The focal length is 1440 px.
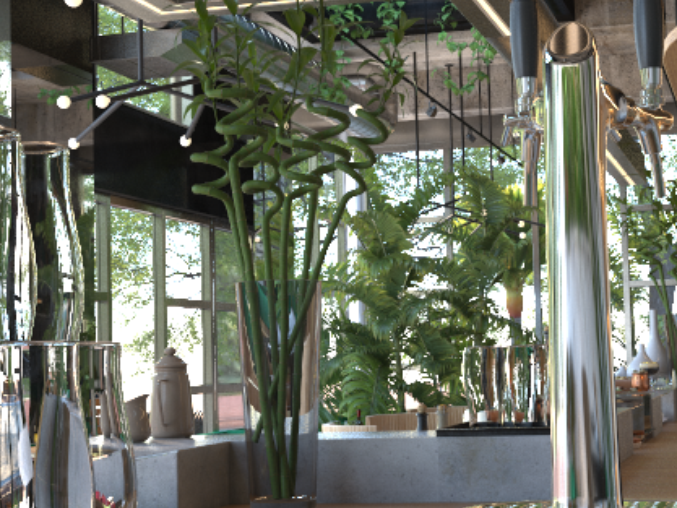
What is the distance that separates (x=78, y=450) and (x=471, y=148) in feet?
48.5

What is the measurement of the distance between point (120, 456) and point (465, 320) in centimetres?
1125

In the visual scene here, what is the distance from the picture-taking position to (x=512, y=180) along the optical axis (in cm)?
1583

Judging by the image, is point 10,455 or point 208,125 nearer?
point 10,455

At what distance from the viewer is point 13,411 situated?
1351mm

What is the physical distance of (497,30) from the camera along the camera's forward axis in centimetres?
409

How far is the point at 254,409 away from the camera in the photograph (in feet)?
10.6

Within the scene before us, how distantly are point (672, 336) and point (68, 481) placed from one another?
5.97m

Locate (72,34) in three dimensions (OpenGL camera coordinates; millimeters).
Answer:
(-1660, 1368, -9101)

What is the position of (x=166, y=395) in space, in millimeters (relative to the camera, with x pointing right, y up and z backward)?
(-439, -362, -3721)

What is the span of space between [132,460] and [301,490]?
1.76 meters

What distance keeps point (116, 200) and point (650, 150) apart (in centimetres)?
935

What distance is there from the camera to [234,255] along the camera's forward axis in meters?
12.2

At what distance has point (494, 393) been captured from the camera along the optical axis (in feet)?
11.1

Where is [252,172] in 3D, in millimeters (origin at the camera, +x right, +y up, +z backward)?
(-721, 682, -12163)

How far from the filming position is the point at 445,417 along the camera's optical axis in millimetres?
3843

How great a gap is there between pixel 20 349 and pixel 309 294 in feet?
6.25

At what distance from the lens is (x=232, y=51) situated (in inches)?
395

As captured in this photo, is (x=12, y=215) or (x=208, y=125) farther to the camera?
(x=208, y=125)

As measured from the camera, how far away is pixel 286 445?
3208 mm
